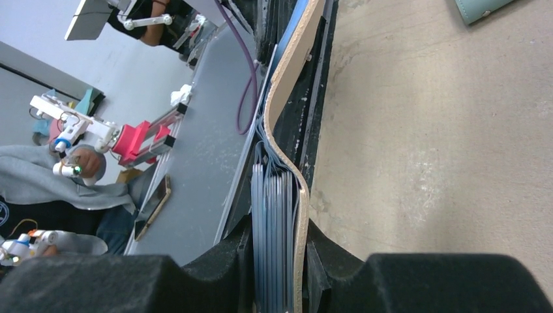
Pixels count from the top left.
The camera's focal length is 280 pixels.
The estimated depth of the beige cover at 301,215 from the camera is 0.102 metres.
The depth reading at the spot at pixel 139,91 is 2.877 metres.
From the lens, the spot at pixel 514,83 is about 0.217 metres away.
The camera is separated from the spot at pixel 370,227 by 0.259 metres.
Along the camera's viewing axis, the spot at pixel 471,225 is 0.201 metres out.
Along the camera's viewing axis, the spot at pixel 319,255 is 0.088 metres out.
